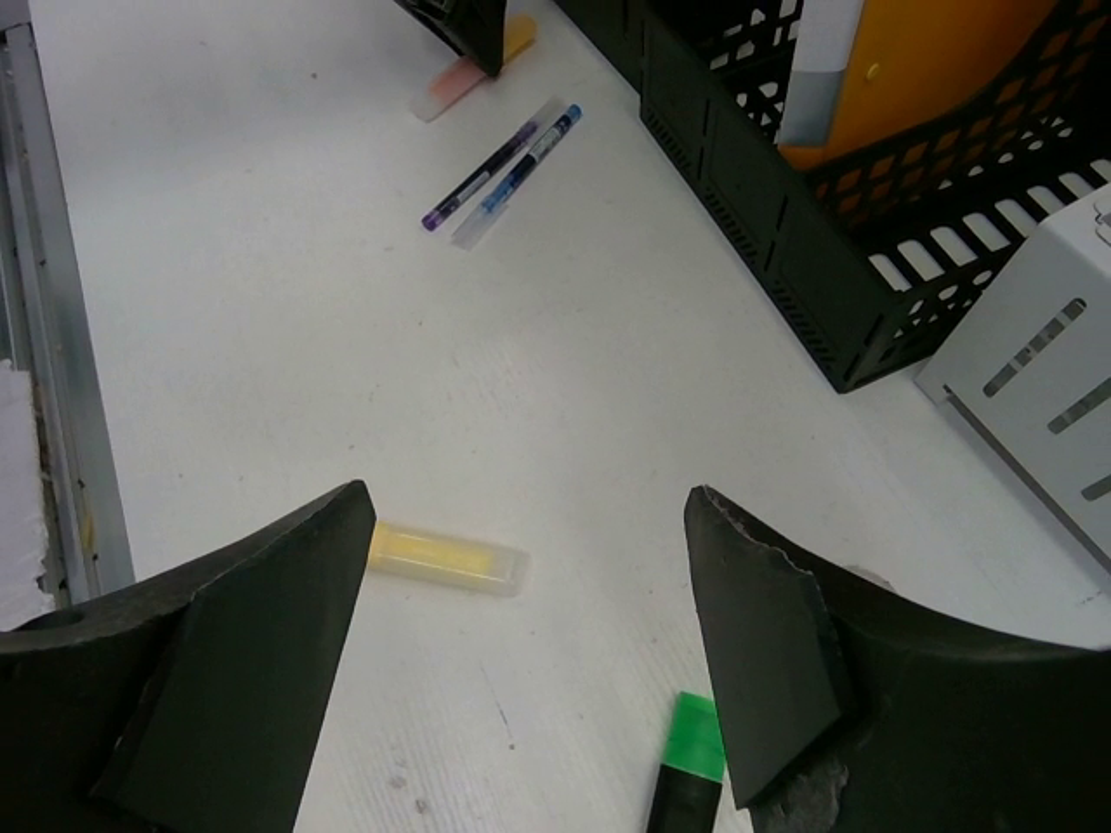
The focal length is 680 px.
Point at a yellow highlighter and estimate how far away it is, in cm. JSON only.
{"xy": [403, 550], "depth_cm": 34.9}
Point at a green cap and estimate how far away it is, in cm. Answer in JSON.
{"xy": [696, 750], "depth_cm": 29.4}
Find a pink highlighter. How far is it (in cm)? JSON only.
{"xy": [460, 77], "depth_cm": 51.5}
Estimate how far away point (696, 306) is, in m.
0.412
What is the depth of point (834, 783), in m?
0.074
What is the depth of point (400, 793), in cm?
31.2
